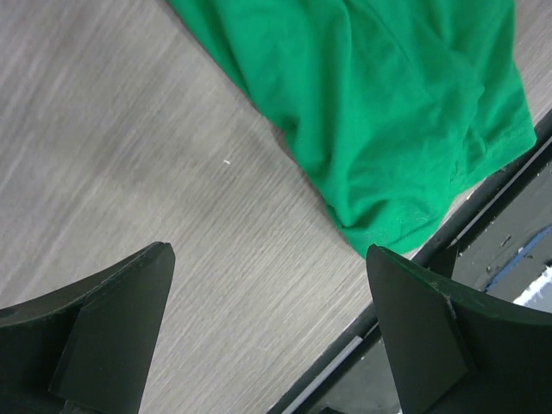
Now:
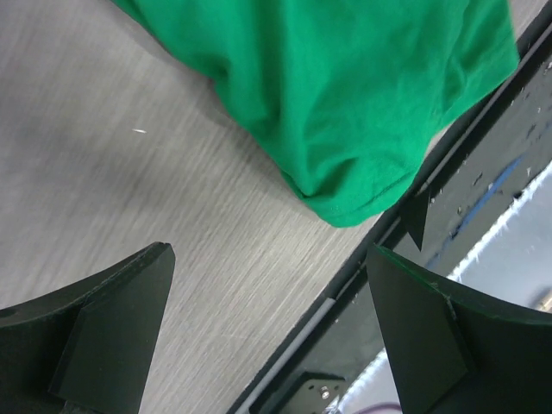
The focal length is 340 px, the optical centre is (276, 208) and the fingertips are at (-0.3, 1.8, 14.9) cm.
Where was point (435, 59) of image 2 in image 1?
[454, 129]
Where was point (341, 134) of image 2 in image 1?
[376, 180]
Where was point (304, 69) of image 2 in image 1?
[352, 128]
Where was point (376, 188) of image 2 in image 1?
[404, 229]
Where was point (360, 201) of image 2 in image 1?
[389, 238]
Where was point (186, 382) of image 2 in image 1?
[220, 387]
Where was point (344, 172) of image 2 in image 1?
[376, 210]
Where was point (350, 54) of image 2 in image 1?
[387, 121]
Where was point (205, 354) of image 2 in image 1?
[241, 363]
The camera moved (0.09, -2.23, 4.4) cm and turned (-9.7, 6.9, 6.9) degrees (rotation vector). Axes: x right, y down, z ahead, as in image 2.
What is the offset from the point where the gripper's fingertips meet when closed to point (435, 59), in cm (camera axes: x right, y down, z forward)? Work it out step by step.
Match in image 1: (454, 129)
Lens distortion: small
With the camera's turn undone = (454, 129) rotated by (9.7, -6.9, -6.9) degrees = (399, 52)
Shift in x = 399 - 435 = -36 px
Pixels from centre = 399 - 276 = 123 px
Depth = (focal length * move right - pixels from centre * move ahead) / shift = (340 * 0.09 - 123 * 4.4) / (-36) = (30.6 - 541.2) / (-36) = -510.6 / (-36) = 14.2 cm
Right of the camera = (x - centre x) * depth / focal length = (435 - 276) * 14.2 / 340 = 6.6 cm
Down from the camera = (y - centre y) * depth / focal length = (59 - 208) * 14.2 / 340 = -6.2 cm
From the fingertips = (right, down, depth) - fingertips = (6.6, -6.2, 14.2) - (-0.3, 1.8, 14.9) = (6.9, -8.0, -0.7) cm
Between the fingers? no
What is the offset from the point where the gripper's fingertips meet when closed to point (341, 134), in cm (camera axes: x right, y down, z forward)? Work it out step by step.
Match in image 1: (376, 180)
Lens distortion: small
With the camera's turn undone = (376, 180) rotated by (9.7, -6.9, -6.9) degrees = (328, 113)
Shift in y = 113 - 134 = -21 px
Pixels from centre = 113 - 208 = -95 px
Depth = (focal length * move down - pixels from centre * move ahead) / shift = (340 * (-2.23) - (-95) * 4.4) / (-21) = (-758.2 - (-418)) / (-21) = -340.2 / (-21) = 16.2 cm
Right of the camera = (x - centre x) * depth / focal length = (341 - 276) * 16.2 / 340 = 3.1 cm
Down from the camera = (y - centre y) * depth / focal length = (134 - 208) * 16.2 / 340 = -3.5 cm
From the fingertips = (right, down, depth) - fingertips = (3.1, -3.5, 16.2) - (-0.3, 1.8, 14.9) = (3.4, -5.3, 1.3) cm
Between the fingers? no
